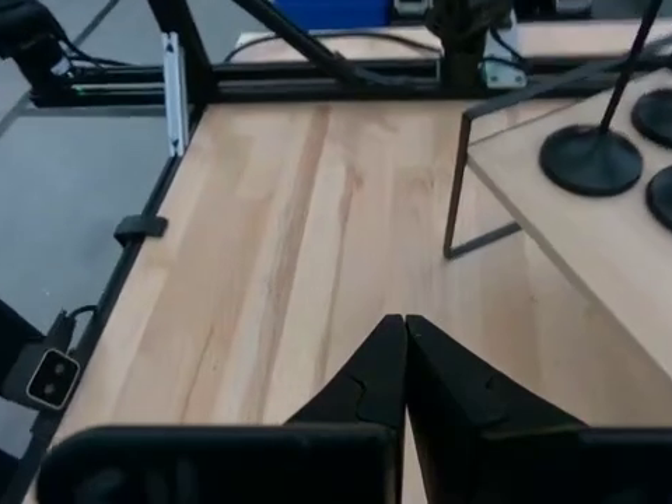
I'd like to know which is nearer the camera: point <423, 182> or point <262, 93>.
Answer: Point <423, 182>.
Can you tell how far point <13, 244> is from the camera? Answer in inches.
Answer: Point <13, 244> sits about 68.5 inches away.
Which would the camera see as farther away: point <23, 174> or point <251, 151>?
Answer: Point <23, 174> is further.
Distance from camera to point <191, 199>: does it exceed 9 inches? True or false?
Answer: true
Say whether point <364, 164> is located less than 9 inches from the camera that shot this. True or false?
Answer: false
